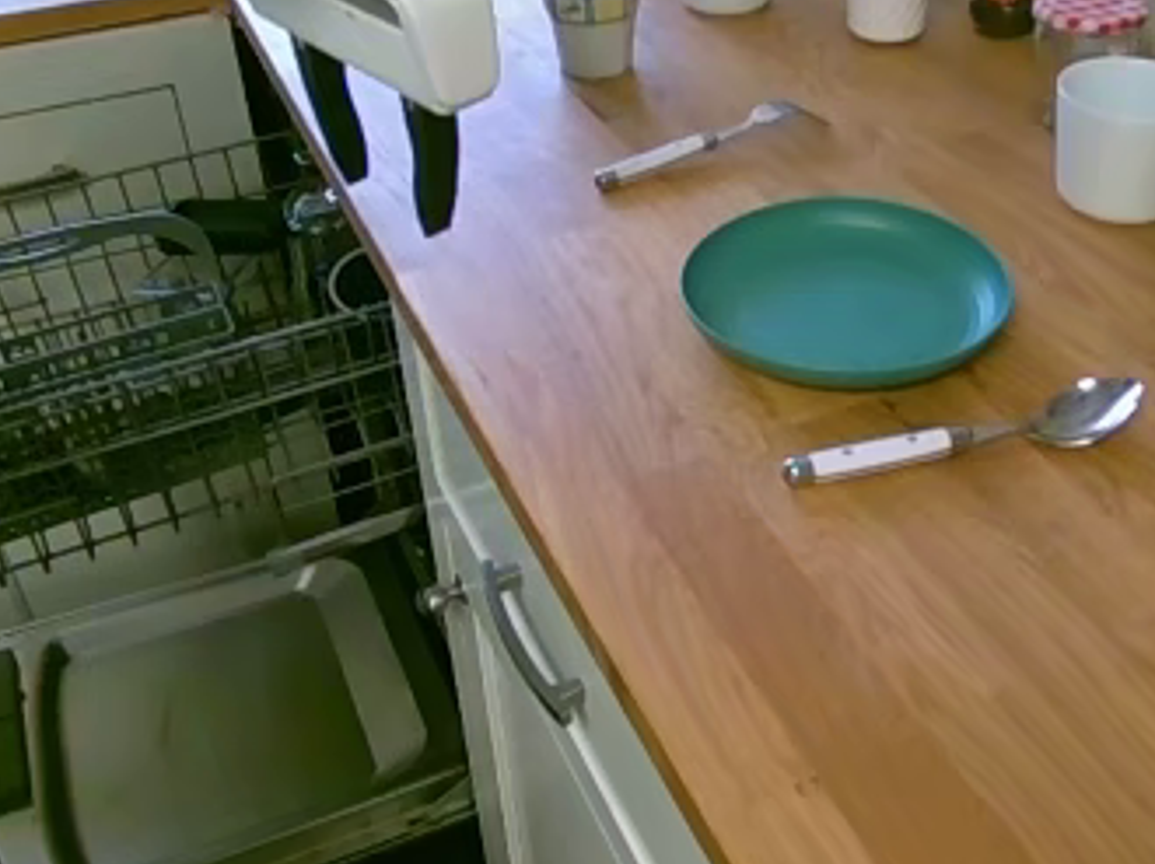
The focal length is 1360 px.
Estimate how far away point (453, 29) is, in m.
0.659
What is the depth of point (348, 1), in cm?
69.7
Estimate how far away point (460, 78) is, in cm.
67.0
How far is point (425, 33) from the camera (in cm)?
64.9
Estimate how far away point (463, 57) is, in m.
0.667
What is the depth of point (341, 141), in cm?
80.1
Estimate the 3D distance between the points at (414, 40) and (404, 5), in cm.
1.8
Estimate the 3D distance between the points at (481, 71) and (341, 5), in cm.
9.0
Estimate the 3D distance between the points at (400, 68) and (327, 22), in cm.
6.9
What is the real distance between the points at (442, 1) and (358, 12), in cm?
6.7
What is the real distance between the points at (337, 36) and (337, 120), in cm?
8.4
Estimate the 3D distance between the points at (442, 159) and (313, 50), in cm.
10.6
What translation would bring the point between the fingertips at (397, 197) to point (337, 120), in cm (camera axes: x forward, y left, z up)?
-0.3, 3.4, 4.5
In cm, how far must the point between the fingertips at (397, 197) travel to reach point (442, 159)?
7.3
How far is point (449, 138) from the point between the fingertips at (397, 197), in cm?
8.2
